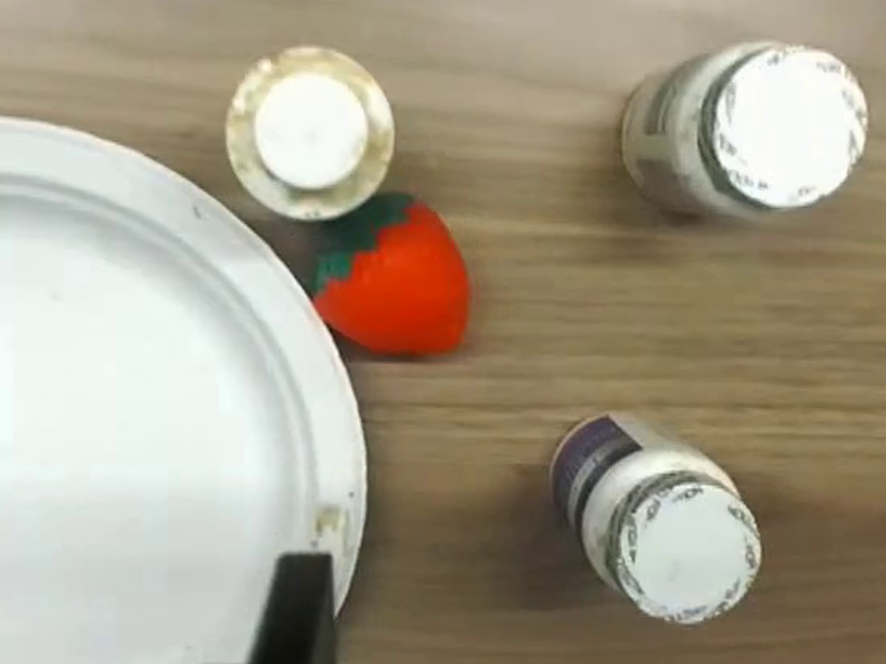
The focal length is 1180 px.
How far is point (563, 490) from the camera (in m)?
0.369
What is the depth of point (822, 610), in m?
0.414
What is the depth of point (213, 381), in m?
0.374
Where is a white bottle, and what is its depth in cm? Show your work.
Pixel: (651, 505)
Edge pixels: (604, 581), (702, 453)
Apparent size = sqrt((702 - 604)^2 + (581 - 453)^2) = 161 px
Actual size: about 4.5 cm
Depth = focal length * actual size / apparent size = 1180 * 4.5 / 161 = 33.0 cm
